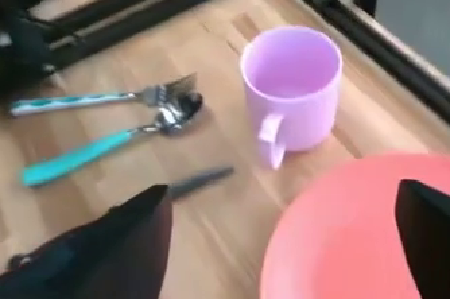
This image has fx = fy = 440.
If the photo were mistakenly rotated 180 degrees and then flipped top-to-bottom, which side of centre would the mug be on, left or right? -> Left.
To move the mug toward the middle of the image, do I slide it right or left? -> Left.
